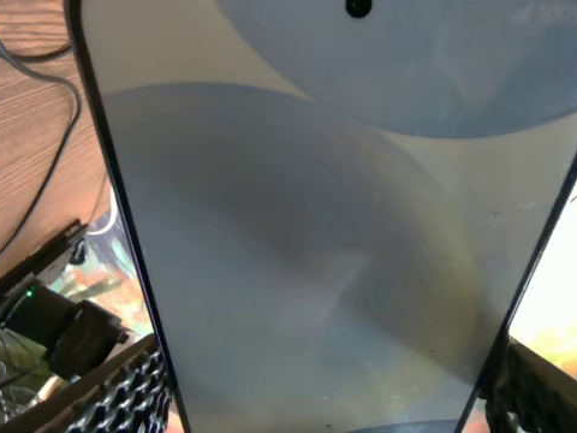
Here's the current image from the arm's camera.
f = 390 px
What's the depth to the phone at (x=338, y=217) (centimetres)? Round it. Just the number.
7
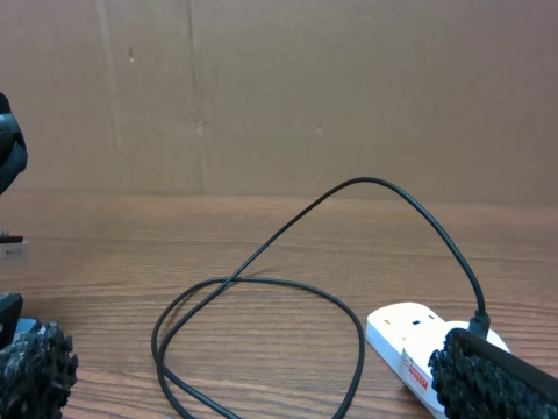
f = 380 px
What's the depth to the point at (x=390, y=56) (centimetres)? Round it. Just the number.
54
